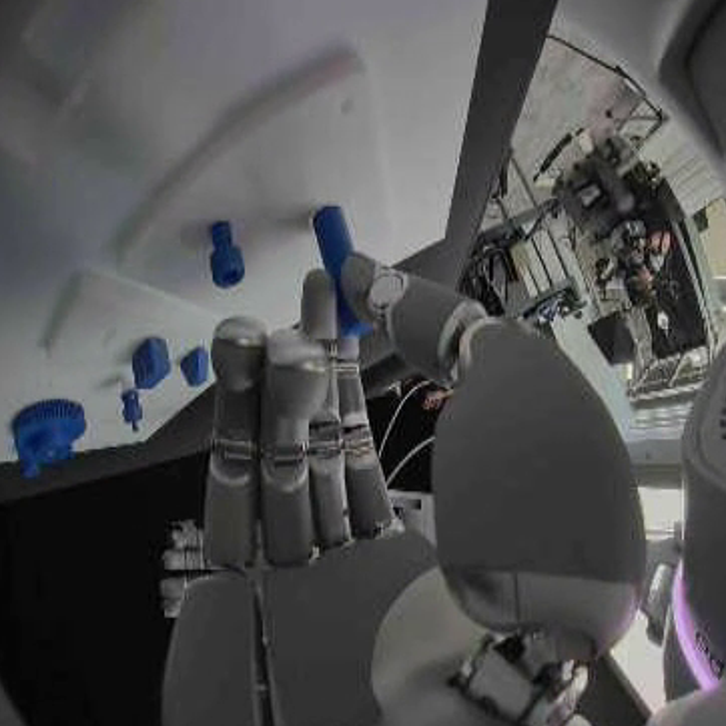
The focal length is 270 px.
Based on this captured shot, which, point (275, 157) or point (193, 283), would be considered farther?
point (193, 283)

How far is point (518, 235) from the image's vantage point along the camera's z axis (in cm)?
109.6

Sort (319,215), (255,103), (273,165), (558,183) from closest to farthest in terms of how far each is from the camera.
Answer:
(255,103) < (273,165) < (319,215) < (558,183)

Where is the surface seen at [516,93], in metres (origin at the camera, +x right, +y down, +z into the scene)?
(0.075, -0.115, 0.100)

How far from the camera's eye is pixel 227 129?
0.070 m

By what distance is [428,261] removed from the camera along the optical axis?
0.841 feet

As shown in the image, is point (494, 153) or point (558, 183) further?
point (558, 183)

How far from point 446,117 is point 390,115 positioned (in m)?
0.031

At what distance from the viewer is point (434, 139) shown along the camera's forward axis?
11.4cm

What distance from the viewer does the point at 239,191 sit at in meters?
0.092

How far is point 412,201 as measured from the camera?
15.4 centimetres

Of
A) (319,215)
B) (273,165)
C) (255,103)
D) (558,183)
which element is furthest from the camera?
(558,183)

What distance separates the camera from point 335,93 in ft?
0.247

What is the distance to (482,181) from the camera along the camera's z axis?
16.8 cm

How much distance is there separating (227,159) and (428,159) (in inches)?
3.88

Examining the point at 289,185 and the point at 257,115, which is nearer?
the point at 257,115

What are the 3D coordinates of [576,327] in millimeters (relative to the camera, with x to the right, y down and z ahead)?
(2446, -356, 2485)

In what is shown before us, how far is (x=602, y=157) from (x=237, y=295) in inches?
94.71

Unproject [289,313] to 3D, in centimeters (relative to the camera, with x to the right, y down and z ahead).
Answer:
(-5.8, -3.1, 21.0)

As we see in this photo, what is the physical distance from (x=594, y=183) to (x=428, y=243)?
2319mm

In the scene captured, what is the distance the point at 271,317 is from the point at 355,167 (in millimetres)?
118

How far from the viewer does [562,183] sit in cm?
154.9
